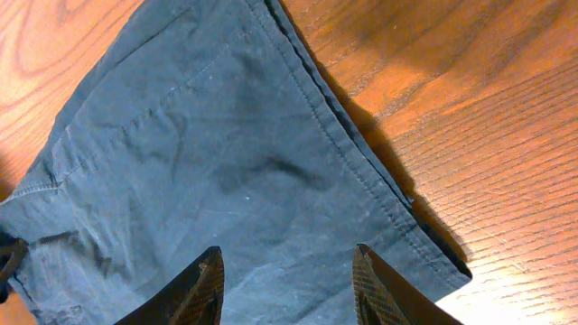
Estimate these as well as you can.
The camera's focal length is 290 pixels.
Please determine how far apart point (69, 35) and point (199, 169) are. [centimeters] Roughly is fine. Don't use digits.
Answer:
twenty centimetres
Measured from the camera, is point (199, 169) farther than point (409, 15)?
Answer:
yes
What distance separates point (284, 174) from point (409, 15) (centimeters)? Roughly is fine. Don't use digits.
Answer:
thirteen centimetres
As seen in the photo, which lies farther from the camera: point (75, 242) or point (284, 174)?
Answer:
point (75, 242)
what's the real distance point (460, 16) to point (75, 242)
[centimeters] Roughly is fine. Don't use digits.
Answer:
forty-three centimetres
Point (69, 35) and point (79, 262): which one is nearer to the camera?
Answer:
point (69, 35)
